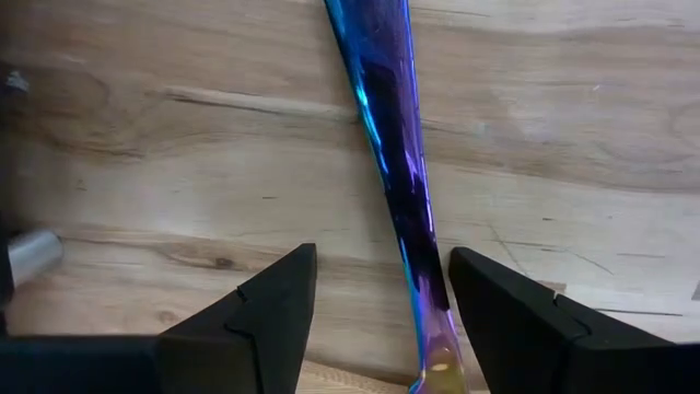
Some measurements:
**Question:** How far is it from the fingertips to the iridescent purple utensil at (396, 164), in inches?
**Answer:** 1.2

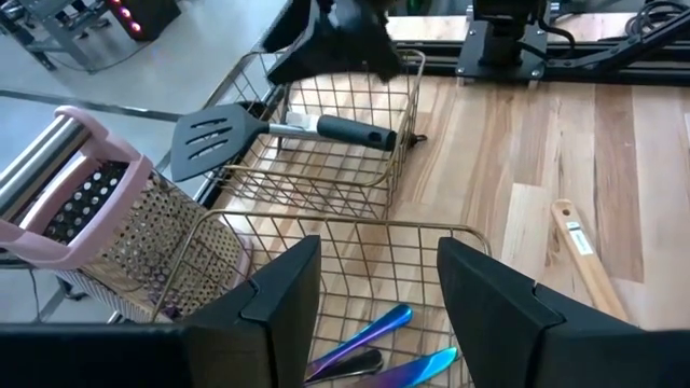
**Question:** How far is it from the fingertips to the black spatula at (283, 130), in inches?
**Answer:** 14.3

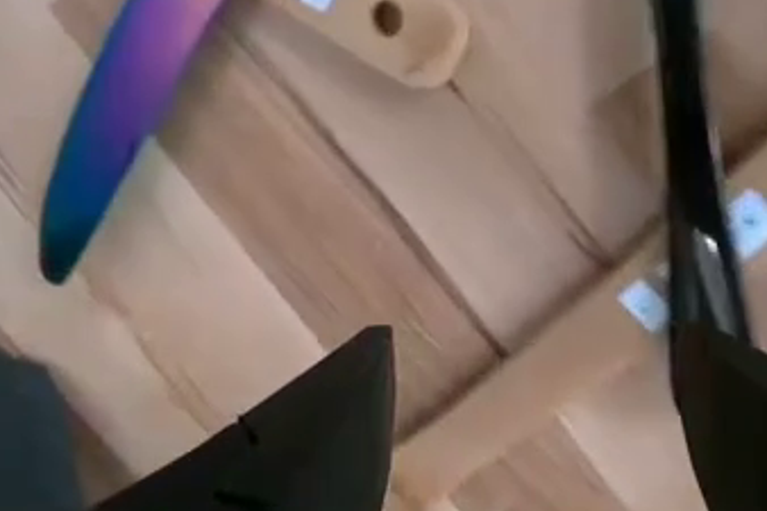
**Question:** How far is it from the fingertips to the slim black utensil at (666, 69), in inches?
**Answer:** 3.3

